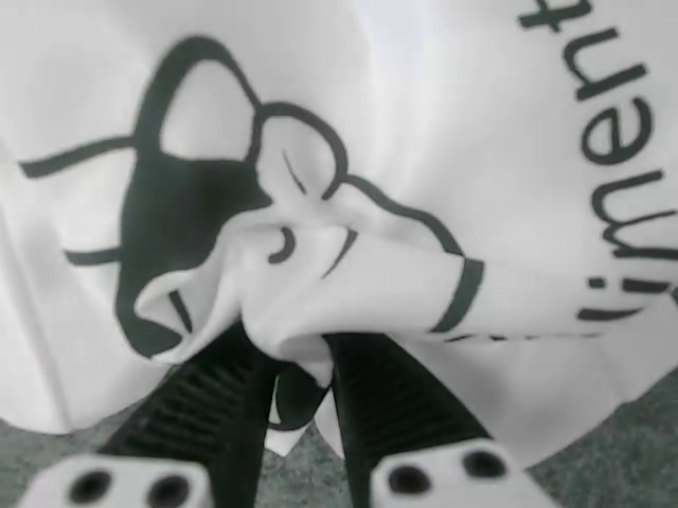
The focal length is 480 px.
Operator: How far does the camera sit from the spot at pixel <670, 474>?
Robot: 13.9 centimetres.
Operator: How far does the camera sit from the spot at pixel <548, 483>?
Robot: 14.0 centimetres.
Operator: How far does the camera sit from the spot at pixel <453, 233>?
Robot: 12.0 centimetres.
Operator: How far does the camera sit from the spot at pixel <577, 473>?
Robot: 14.0 centimetres.
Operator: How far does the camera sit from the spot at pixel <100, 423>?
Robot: 13.3 centimetres.
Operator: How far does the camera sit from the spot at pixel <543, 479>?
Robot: 14.0 centimetres.
